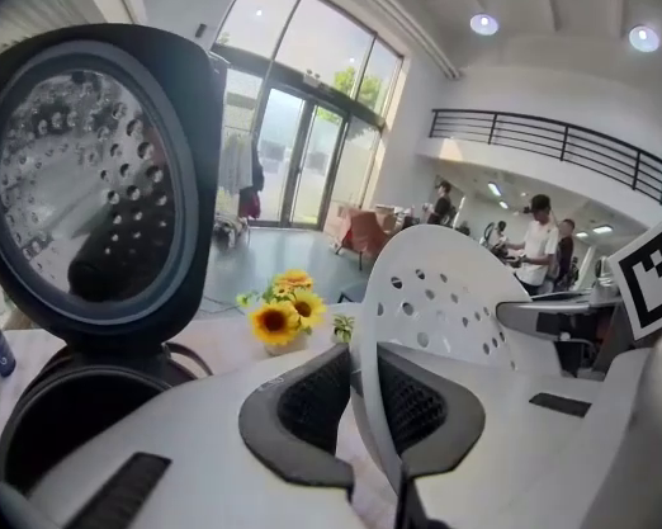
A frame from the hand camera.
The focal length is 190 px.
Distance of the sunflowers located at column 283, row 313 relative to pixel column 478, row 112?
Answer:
5.3m
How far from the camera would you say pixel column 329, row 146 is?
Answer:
3.2m
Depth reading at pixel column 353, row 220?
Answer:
2.5m
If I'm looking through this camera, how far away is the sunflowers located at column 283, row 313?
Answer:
0.4m
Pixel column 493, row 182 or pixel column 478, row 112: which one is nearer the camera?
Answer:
Pixel column 478, row 112
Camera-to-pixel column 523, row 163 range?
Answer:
2.3m
